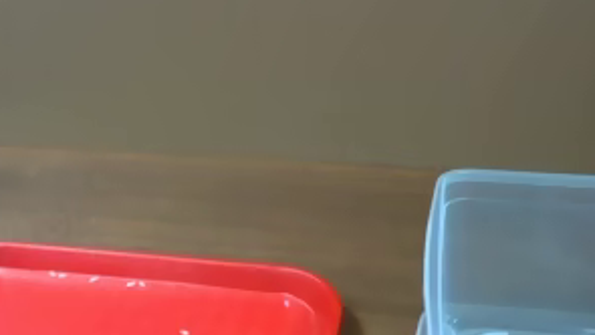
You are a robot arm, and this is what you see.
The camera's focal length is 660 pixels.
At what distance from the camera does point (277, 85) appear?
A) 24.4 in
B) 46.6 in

A

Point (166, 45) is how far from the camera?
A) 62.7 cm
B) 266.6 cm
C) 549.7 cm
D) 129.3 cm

A

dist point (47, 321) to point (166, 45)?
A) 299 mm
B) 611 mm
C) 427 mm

A

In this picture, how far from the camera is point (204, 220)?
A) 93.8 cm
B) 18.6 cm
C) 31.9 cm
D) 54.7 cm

D

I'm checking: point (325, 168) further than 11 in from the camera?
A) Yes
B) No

A

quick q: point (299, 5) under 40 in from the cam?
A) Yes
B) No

A

